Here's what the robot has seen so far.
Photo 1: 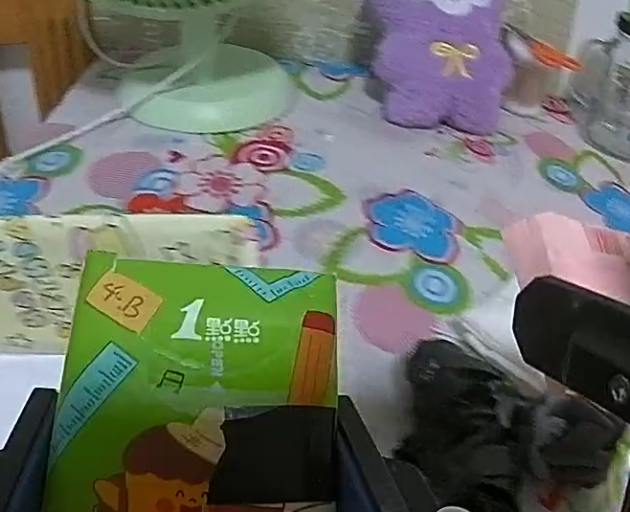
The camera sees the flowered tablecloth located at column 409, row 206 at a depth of 44.4 cm.
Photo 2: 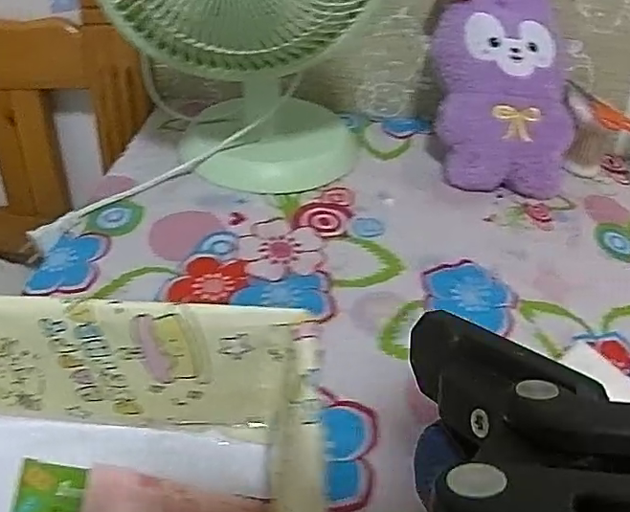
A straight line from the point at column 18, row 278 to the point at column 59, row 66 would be 25.4 cm long.
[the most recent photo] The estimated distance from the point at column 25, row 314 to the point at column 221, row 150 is 30.8 cm.
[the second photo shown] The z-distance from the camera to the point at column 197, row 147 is 53.1 cm.
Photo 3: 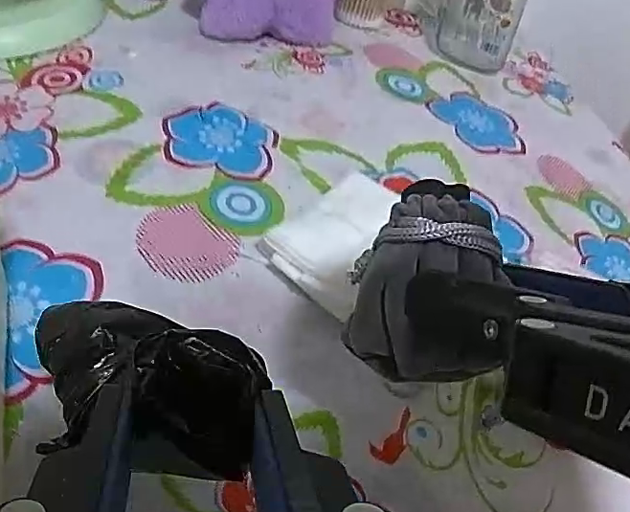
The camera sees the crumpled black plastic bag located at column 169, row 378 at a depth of 13.0 cm.
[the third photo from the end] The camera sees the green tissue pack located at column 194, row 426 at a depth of 9.6 cm.
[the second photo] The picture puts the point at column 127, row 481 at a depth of 24.9 cm.
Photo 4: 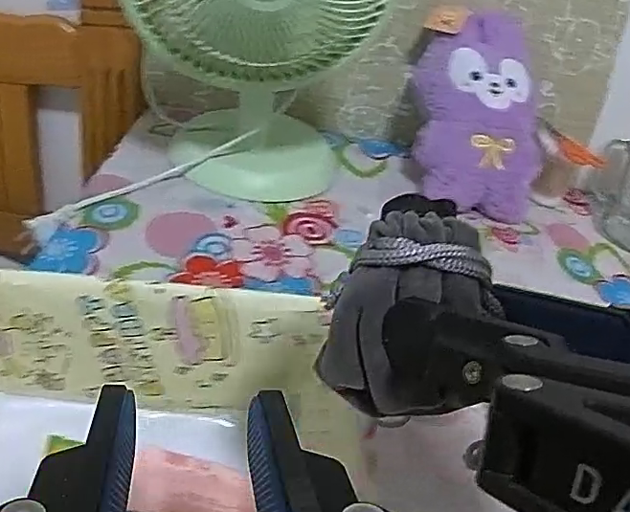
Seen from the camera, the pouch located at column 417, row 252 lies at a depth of 15.9 cm.
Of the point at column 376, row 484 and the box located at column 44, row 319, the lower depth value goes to the box located at column 44, row 319.
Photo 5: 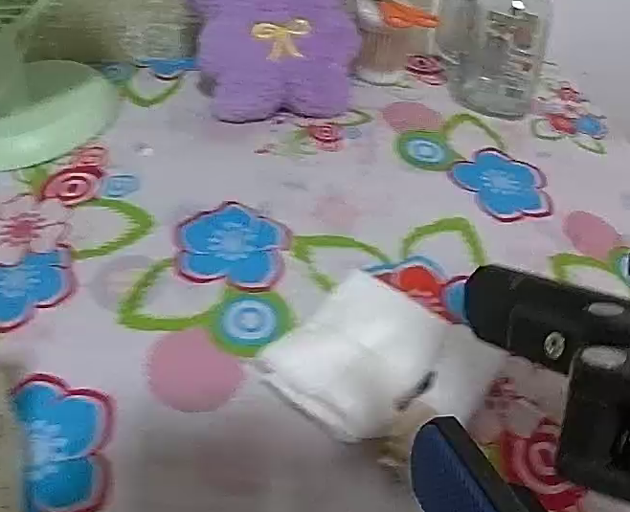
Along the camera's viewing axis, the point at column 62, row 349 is 30.2 cm out.
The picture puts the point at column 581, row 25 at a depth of 62.2 cm.
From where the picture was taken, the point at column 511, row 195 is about 43.4 cm away.
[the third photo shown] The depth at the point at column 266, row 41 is 48.5 cm.
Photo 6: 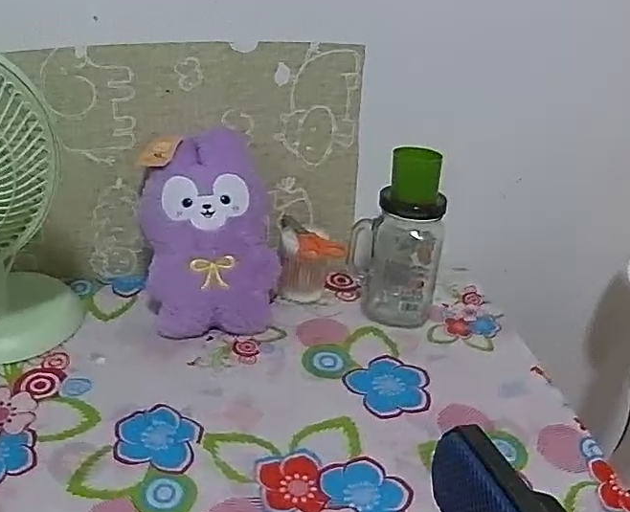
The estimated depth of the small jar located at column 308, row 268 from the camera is 65.9 cm.
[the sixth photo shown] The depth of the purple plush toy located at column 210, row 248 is 57.9 cm.
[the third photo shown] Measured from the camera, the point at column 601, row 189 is 43.7 cm away.
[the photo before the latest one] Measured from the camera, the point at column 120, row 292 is 33.6 cm away.
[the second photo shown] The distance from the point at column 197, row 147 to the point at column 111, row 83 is 16.3 cm.
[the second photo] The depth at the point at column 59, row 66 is 60.0 cm.
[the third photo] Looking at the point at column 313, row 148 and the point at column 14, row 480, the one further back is the point at column 313, row 148.
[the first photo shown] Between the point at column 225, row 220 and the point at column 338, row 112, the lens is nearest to the point at column 225, row 220.
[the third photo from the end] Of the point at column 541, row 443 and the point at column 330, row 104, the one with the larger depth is the point at column 330, row 104.
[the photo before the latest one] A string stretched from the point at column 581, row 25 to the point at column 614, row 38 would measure 5.7 cm.
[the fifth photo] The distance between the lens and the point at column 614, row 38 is 63.7 cm.
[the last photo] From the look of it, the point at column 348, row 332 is 62.8 cm from the camera.
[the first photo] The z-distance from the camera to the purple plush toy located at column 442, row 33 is 50.4 cm.
